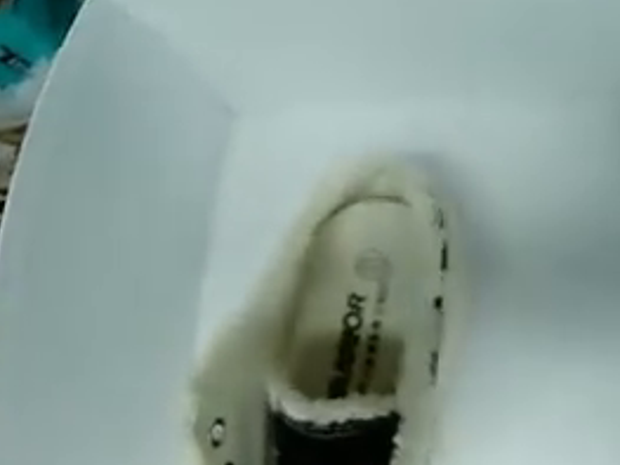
Who is nearer to the camera, pixel x=550, y=128 or pixel x=86, y=267? pixel x=86, y=267
Of the two, pixel x=196, y=411 and pixel x=432, y=180, which is closest to the camera? pixel x=196, y=411
Which is the closer of the two, pixel x=234, y=244 or pixel x=213, y=411? pixel x=213, y=411
